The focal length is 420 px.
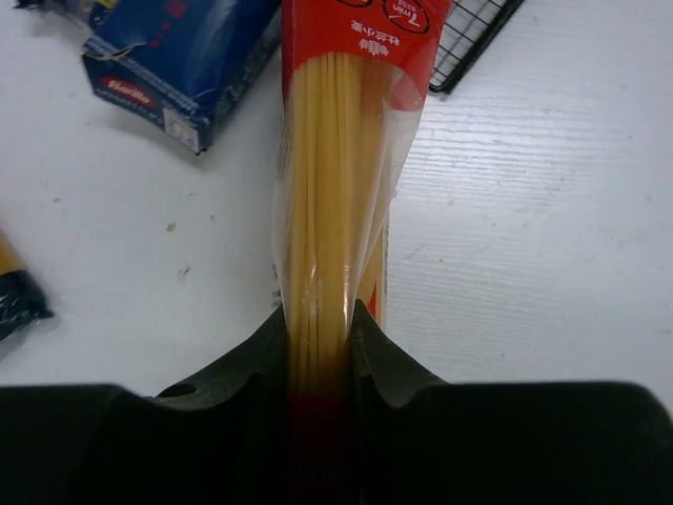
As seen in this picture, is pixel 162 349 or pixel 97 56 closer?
pixel 97 56

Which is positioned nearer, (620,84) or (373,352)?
(373,352)

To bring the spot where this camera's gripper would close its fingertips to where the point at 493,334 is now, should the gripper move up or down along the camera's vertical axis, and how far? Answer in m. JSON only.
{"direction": "down", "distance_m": 0.025}

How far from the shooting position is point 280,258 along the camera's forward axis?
0.130 metres

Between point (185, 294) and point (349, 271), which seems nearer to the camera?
point (349, 271)

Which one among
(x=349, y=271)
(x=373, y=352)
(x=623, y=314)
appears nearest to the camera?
(x=373, y=352)

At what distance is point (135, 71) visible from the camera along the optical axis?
18.8 centimetres

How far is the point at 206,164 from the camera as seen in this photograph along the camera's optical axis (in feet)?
0.778

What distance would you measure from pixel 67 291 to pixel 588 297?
0.974ft

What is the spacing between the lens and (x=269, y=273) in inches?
9.27

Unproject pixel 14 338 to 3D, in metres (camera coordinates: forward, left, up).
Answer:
(0.238, 0.188, -0.048)

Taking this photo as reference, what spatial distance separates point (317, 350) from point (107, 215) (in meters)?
0.195

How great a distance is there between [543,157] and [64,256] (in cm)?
28.0

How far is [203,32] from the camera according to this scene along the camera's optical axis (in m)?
0.186

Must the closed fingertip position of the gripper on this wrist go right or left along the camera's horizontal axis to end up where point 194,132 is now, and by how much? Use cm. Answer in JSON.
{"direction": "left", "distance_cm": 6.5}

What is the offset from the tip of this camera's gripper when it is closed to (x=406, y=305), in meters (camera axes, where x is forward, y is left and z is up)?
(0.084, -0.043, -0.009)

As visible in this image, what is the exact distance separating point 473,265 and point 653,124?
0.130 m

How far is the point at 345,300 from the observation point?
0.113 m

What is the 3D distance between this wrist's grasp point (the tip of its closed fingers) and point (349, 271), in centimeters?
3.5

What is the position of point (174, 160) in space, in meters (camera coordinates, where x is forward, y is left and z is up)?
(0.238, 0.095, 0.055)

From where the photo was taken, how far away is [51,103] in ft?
0.786

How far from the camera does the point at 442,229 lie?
0.767ft

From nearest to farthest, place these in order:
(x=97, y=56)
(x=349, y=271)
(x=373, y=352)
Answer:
(x=373, y=352) < (x=349, y=271) < (x=97, y=56)

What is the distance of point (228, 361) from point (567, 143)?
22.7 cm

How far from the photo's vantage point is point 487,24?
0.233 meters

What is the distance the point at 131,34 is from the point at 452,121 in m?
0.166

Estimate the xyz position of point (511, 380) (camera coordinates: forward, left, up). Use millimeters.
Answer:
(233, -97, -70)
